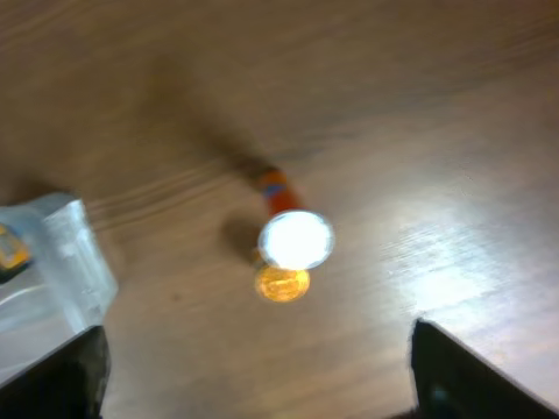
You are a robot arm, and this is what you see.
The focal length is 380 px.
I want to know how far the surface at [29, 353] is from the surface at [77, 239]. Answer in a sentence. The actual distance between the surface at [29, 353] and the surface at [77, 239] is close to 16.8cm.
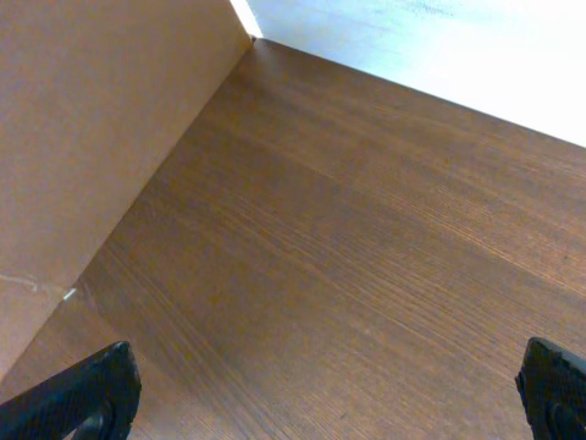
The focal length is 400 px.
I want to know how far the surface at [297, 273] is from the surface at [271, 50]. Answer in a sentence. The actual distance between the surface at [297, 273] and the surface at [271, 50] is close to 33.8cm.
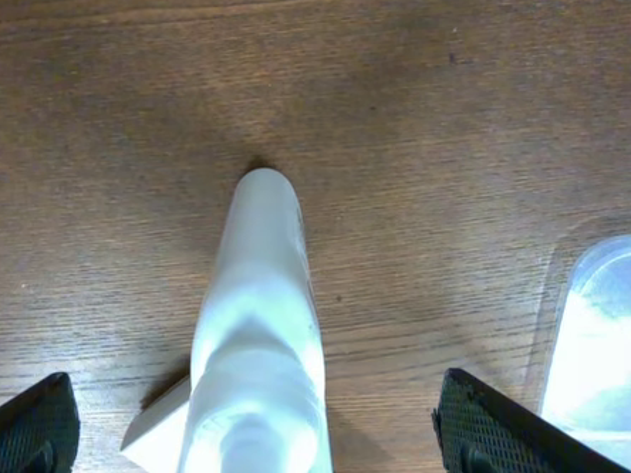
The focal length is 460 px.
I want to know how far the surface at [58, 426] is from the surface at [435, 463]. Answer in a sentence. The actual distance between the surface at [58, 426] and the surface at [435, 463] is close to 22.3cm.
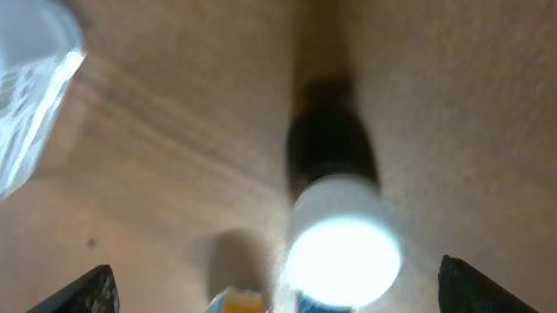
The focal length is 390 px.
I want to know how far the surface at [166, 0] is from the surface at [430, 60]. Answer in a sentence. The actual distance between the surface at [166, 0] and the surface at [430, 60] is close to 13.1cm.
